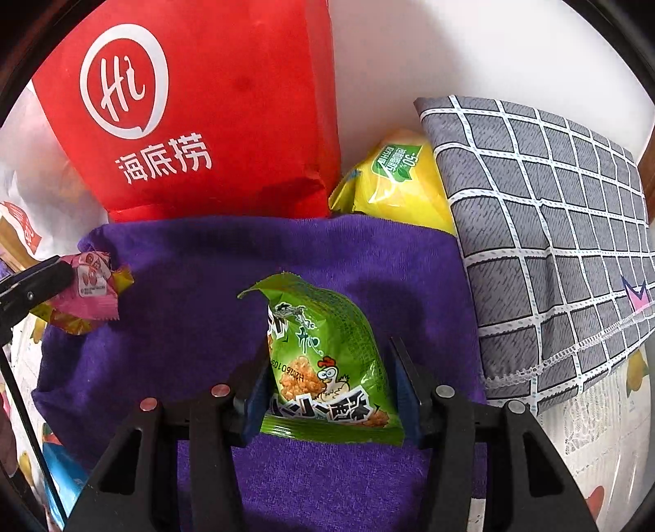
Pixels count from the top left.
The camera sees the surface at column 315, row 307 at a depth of 8cm.
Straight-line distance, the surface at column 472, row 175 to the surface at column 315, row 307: 13cm.
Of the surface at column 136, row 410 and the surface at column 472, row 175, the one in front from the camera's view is the surface at column 136, row 410.
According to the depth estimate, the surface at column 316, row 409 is 8cm from the camera.
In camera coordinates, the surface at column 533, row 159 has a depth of 13cm.
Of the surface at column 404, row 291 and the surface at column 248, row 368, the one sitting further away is the surface at column 404, row 291.
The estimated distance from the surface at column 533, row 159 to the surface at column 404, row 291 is 15cm.
